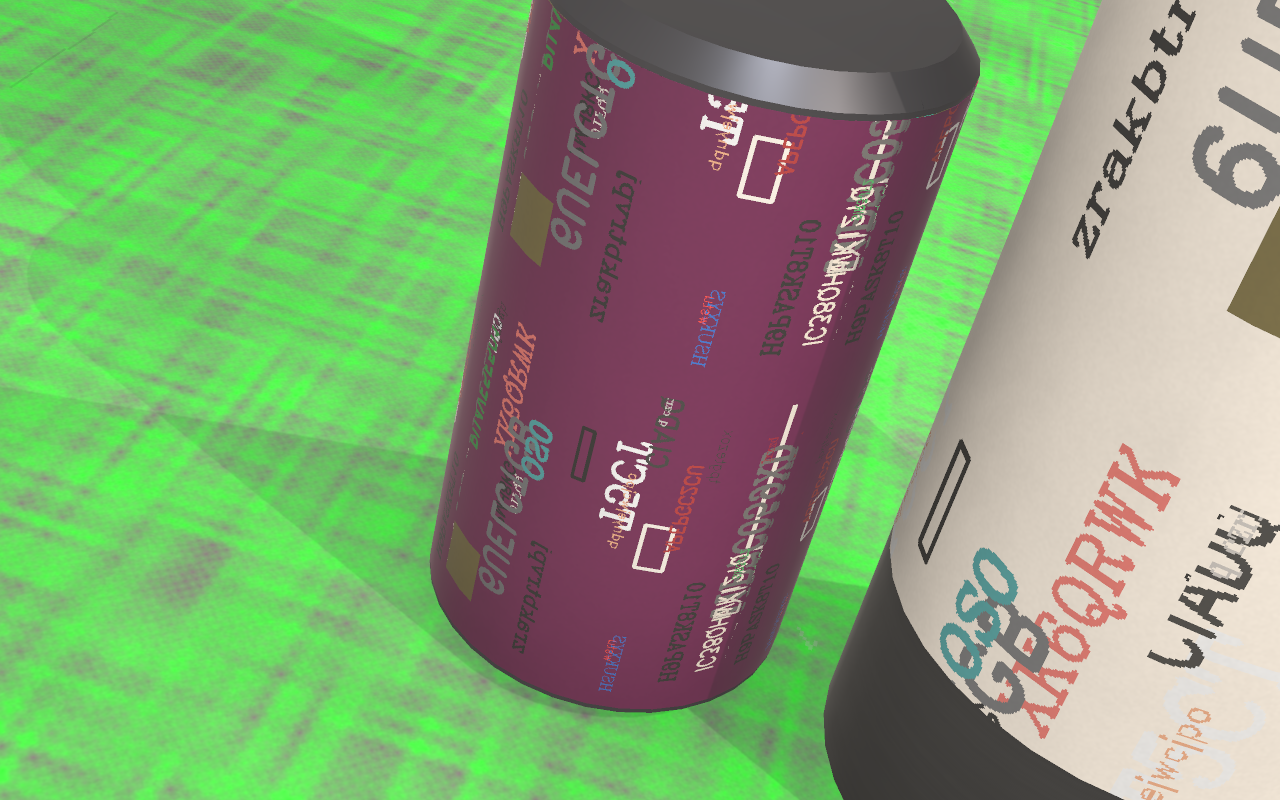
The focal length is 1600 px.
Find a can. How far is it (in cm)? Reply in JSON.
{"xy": [682, 326], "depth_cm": 22.7}
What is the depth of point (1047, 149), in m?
0.23
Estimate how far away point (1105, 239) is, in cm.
20.5
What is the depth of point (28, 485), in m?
0.29
